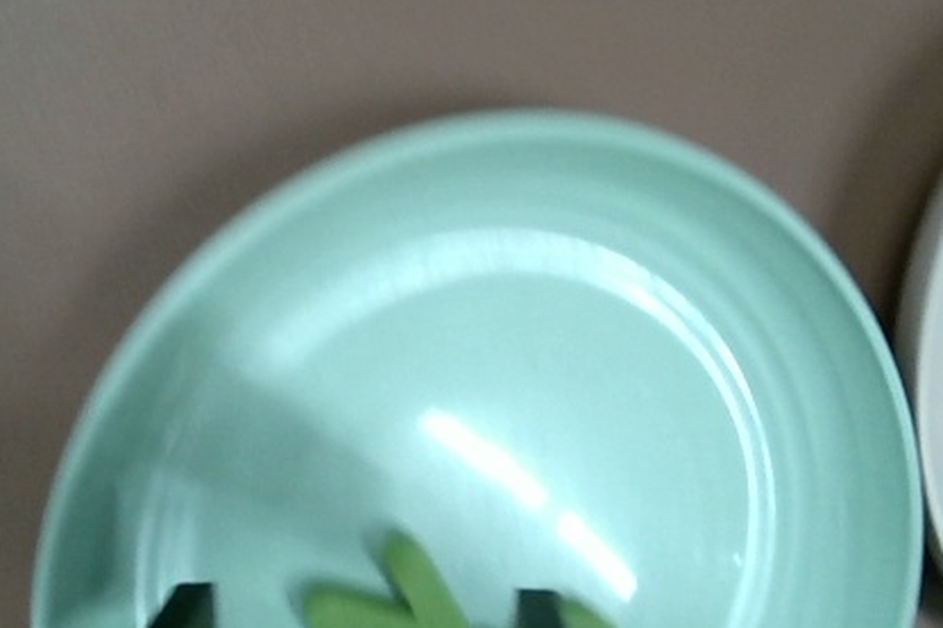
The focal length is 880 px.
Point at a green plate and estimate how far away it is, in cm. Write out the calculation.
Pixel: (511, 350)
Opposite edges: (35, 593), (895, 378)
Apparent size = sqrt((895 - 35)^2 + (593 - 378)^2) = 886 px
Actual size ≈ 18.6 cm
Distance from the camera = focal length * actual size / apparent size = 880 * 18.6 / 886 = 18.5 cm
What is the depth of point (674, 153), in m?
0.182
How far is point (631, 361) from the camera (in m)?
0.208
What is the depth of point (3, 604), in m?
0.180
